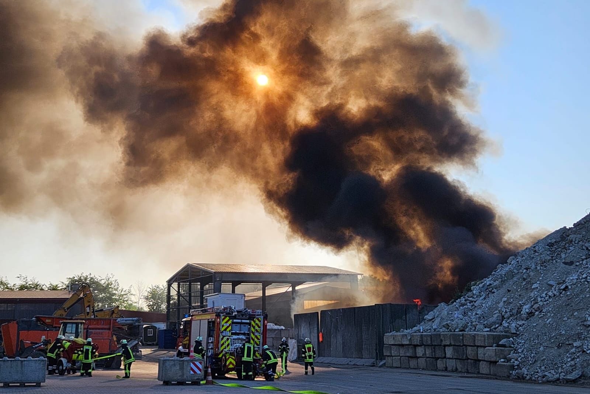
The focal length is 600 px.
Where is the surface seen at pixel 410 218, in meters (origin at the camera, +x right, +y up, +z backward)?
(7.35, -1.34, -38.00)

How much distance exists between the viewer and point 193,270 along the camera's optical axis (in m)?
57.3

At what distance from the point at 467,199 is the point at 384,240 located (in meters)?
5.92

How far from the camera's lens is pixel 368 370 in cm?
2734

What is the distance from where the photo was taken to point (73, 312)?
6350 cm

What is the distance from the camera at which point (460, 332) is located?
988 inches

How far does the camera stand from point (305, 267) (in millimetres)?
60219

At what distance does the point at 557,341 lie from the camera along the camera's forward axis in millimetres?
21438

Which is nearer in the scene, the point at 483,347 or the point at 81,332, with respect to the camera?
the point at 483,347

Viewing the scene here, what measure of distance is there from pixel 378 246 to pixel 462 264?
5401 millimetres

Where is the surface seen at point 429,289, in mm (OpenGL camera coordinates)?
(8056, -5541, -35812)

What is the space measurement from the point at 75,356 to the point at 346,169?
2097cm

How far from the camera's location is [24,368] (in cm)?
1777

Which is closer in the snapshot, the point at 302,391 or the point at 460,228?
the point at 302,391

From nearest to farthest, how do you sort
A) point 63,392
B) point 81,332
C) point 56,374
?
point 63,392 → point 56,374 → point 81,332

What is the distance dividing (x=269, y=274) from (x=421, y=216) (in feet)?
65.6

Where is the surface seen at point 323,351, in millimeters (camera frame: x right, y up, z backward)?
(1717, -9165, -35344)

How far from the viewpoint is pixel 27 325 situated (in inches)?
1487

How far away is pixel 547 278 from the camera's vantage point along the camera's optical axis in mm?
25703

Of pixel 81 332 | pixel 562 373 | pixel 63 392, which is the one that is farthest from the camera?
pixel 81 332

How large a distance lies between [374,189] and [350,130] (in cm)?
476

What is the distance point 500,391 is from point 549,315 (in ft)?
24.7

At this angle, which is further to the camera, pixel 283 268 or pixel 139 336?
pixel 283 268
